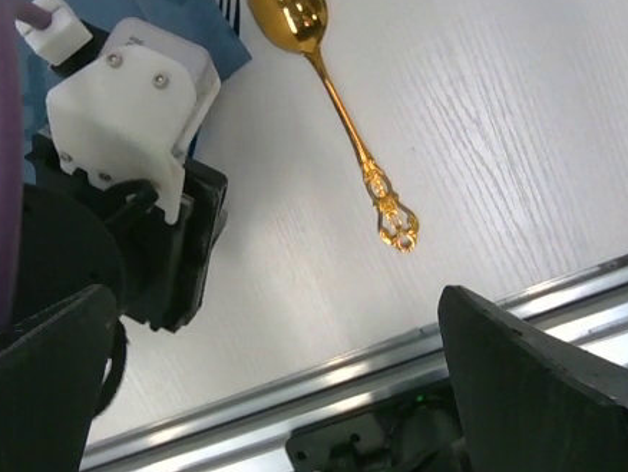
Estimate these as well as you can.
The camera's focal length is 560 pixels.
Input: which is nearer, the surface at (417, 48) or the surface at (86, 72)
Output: The surface at (86, 72)
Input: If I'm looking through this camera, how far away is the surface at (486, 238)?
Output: Approx. 36.4 cm
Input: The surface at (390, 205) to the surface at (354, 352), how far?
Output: Approx. 10.5 cm
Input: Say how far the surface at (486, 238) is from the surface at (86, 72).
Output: Approx. 26.0 cm
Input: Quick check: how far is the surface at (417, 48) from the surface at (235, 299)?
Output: Approx. 20.2 cm
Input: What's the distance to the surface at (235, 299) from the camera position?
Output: Approx. 38.6 cm
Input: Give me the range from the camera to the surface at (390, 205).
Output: Approx. 36.2 cm
